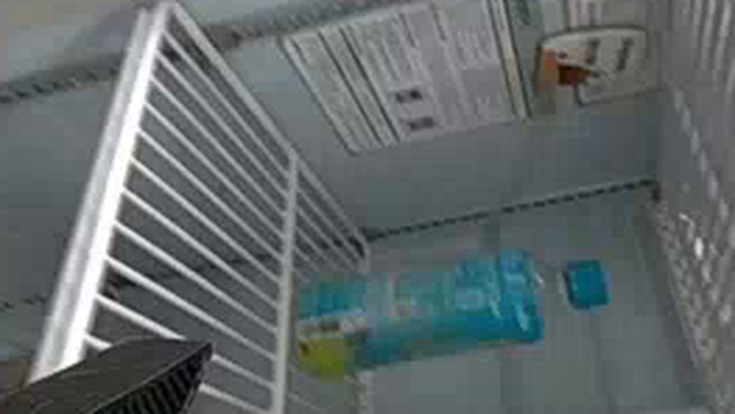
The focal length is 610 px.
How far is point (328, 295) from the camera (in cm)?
40.3
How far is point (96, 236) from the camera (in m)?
0.245
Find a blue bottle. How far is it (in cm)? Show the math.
Pixel: (431, 311)
Edge pixels: (296, 332), (539, 294)
Span in pixels = √((539 − 296)² + (332 − 294)²) = 246 px
Real span ≈ 15.9 cm
Depth = focal length × real span ÷ span in pixels = 610 × 15.9 ÷ 246 = 39.4 cm
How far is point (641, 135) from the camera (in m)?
0.495
